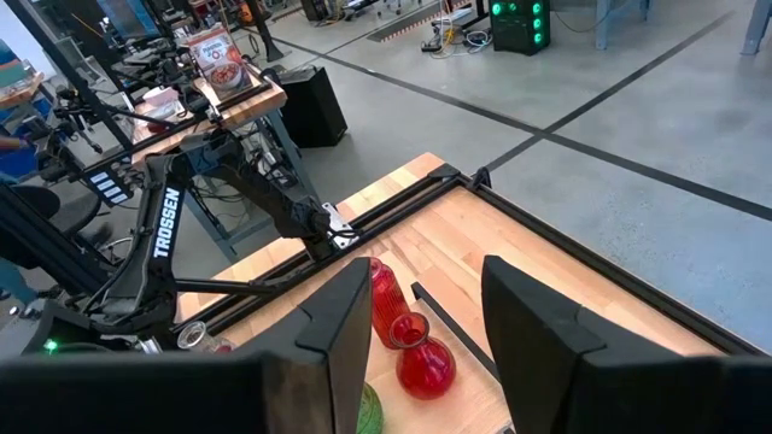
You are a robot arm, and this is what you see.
end effector to the red vase at (x=425, y=362) axial: 24.2 cm
required lateral move for the green vase at (x=370, y=410): left
offset from gripper axis to the red vase at (x=425, y=362): right by 3.3 cm, then down by 24.1 cm
Cam view up-or-down from the gripper's centerline for the green vase at (x=370, y=410): down
